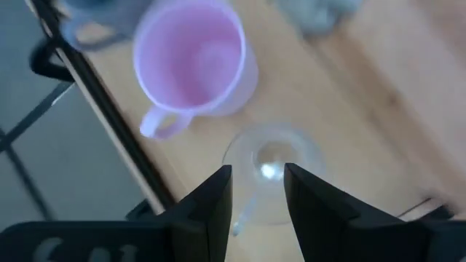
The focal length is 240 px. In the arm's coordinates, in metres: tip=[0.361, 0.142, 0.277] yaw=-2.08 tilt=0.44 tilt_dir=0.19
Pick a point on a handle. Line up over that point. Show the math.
Handle: pixel (154, 117)
Going straight down, the gripper lands at: (284, 150)
Error right in the picture ≈ -0.092 m
Error up in the picture ≈ 0.031 m
Picture right, in the arm's axes = (cos(yaw), sin(yaw)) = (cos(-2.08), sin(-2.08)) = (-0.487, -0.873)
Picture up, in the arm's axes = (-sin(yaw), cos(yaw)) = (0.873, -0.487)
Move = error right × picture right + error up × picture up = -0.092 × (-0.487, -0.873) + 0.031 × (0.873, -0.487) = (0.072, 0.065) m
New position = tip + move = (0.361, 0.142) + (0.072, 0.065) = (0.433, 0.207) m
Distance to move = √(0.072² + 0.065²) = 0.097 m
Lined up before the move (within 0.02 m)? 0.097 ≥ 0.02, so no
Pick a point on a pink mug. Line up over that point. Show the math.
Pink mug: pixel (196, 65)
Going straight down, the gripper lands at: (284, 150)
Error right in the picture ≈ -0.090 m
Error up in the picture ≈ 0.089 m
Picture right, in the arm's axes = (cos(yaw), sin(yaw)) = (cos(-2.08), sin(-2.08)) = (-0.487, -0.873)
Picture up, in the arm's axes = (-sin(yaw), cos(yaw)) = (0.873, -0.487)
Move = error right × picture right + error up × picture up = -0.090 × (-0.487, -0.873) + 0.089 × (0.873, -0.487) = (0.122, 0.035) m
New position = tip + move = (0.361, 0.142) + (0.122, 0.035) = (0.483, 0.177) m
Distance to move = √(0.122² + 0.035²) = 0.127 m
Lined up before the move (within 0.02 m)? 0.127 ≥ 0.02, so no
